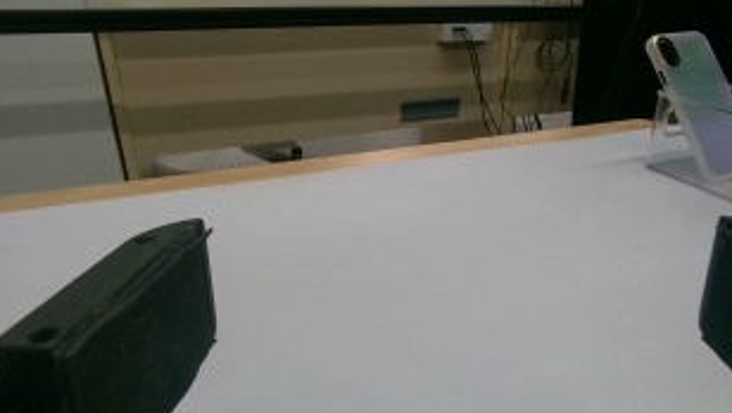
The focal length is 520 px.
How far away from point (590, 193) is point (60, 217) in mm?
416

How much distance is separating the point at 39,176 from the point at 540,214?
53.11 inches

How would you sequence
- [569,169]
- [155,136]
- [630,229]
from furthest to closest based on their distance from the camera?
[155,136]
[569,169]
[630,229]

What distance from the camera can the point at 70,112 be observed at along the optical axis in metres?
1.309

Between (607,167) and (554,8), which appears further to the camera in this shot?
(554,8)

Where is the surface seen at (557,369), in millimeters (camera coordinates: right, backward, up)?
(89, -233, -75)

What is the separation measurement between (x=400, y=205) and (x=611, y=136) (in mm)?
312

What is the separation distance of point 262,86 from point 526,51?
87.3cm

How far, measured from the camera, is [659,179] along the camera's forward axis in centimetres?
45.2

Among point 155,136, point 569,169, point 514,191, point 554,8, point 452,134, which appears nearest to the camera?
point 514,191

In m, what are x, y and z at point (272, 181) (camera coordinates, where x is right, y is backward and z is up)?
(-0.081, -0.455, 0.022)

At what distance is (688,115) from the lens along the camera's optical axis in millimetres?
424

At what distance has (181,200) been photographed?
420mm

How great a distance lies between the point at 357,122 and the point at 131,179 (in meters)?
0.658

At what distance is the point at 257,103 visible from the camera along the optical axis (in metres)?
1.484

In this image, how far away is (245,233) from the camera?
0.365 m

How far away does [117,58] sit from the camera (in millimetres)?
1324

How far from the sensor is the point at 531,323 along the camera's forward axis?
26.4cm

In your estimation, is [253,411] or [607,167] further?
[607,167]

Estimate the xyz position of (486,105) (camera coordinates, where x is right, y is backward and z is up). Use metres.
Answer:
(0.406, -1.717, 0.341)

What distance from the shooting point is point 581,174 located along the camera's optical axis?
1.518 feet

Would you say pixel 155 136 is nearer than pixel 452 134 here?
Yes

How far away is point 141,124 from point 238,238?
3.907 feet
